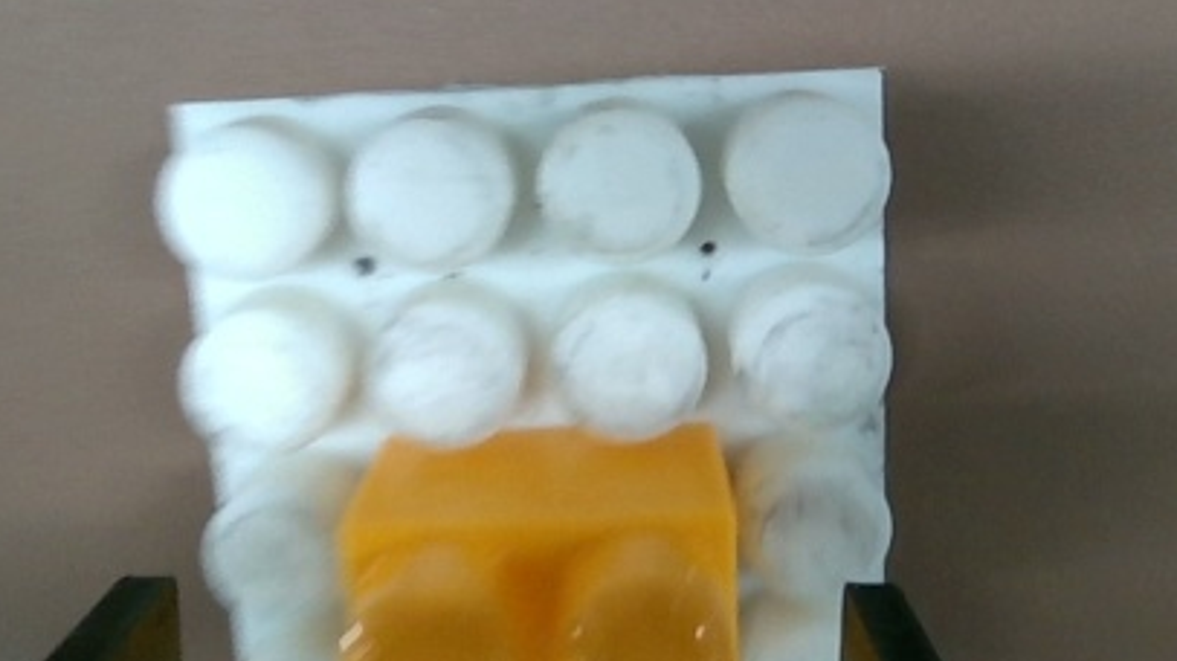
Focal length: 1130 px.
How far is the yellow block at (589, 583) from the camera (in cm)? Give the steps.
Physical size ≈ 6.1 cm
Edges: (348, 599), (733, 575)
Size in pixels = sqrt((733 - 348)^2 + (599 - 575)^2) = 386 px
Depth = focal length * physical size / size in pixels = 1130 * 6.1 / 386 = 17.9 cm
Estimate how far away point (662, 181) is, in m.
0.191
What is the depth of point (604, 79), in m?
0.207
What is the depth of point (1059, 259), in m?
0.212
